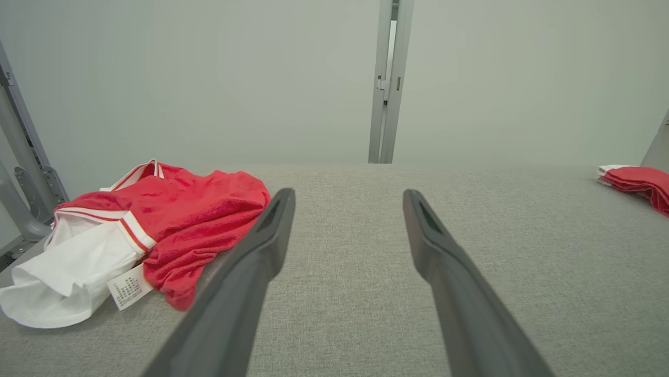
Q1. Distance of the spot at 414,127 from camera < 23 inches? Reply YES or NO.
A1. NO

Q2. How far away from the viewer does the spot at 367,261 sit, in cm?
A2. about 28 centimeters

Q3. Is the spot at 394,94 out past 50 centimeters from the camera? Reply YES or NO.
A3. YES

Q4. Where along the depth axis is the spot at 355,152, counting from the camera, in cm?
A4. about 84 centimeters

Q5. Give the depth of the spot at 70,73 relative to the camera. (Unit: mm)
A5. about 698 millimeters

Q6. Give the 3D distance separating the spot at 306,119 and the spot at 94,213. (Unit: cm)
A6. about 57 centimeters

